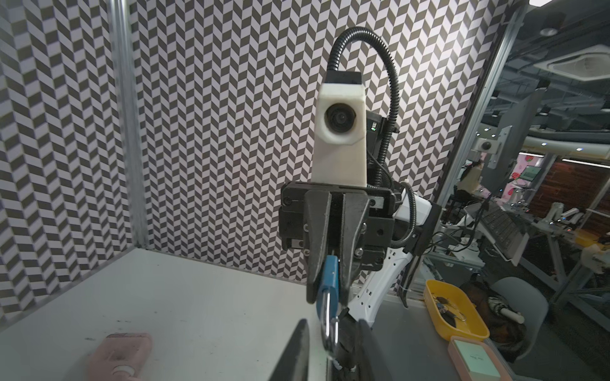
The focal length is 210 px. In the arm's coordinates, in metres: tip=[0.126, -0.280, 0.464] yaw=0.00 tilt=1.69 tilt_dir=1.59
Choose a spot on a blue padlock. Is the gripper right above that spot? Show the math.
Blue padlock: at (329, 277)
Going straight down, the gripper lands at: (328, 333)
Error right in the image: about -0.001 m
Error up in the image: about 0.022 m
Image right, in the arm's axes = (cos(yaw), sin(yaw)) = (cos(0.00), sin(0.00)) = (1.000, 0.000)
Image up, in the arm's axes = (-sin(yaw), cos(yaw)) = (0.000, 1.000)
Move = error right * image right + error up * image up = -0.001 * (1.000, 0.000) + 0.022 * (0.000, 1.000) = (-0.001, 0.022) m
Goal = tip + move = (0.126, -0.280) + (-0.001, 0.022) = (0.125, -0.258) m
Length of the move = sqrt((-0.001)^2 + 0.022^2) = 0.022 m
Lined up (within 0.02 m)? 0.022 >= 0.02, so no
